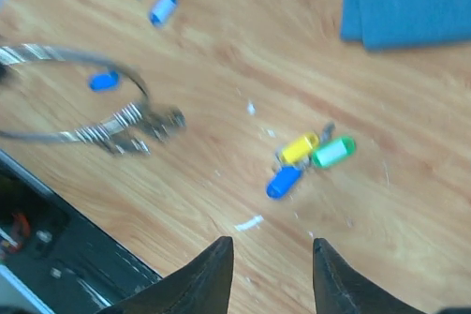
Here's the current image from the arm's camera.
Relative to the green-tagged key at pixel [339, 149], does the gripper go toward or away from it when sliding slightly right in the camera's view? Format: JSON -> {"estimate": "toward"}
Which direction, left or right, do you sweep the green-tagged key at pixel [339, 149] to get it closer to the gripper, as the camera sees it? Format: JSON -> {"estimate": "left"}
